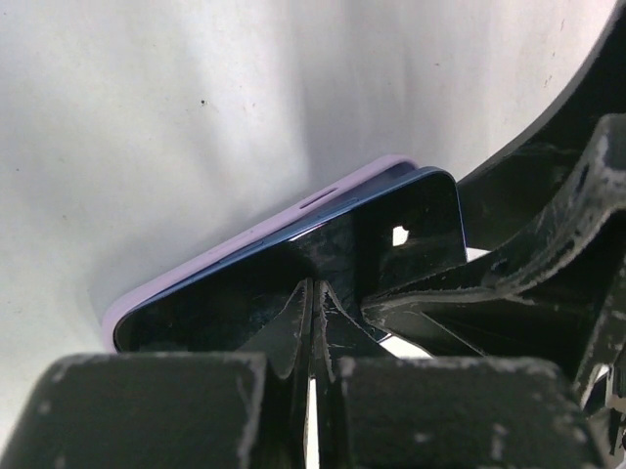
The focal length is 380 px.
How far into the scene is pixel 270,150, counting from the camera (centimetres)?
Approximately 14.9cm.

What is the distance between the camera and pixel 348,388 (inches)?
Approximately 1.3in.

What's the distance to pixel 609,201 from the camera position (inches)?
Approximately 2.6in.

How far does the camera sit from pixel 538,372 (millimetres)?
Approximately 32mm.

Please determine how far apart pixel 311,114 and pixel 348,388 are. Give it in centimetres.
Approximately 13.7cm.

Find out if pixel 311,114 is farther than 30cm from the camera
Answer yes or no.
No.

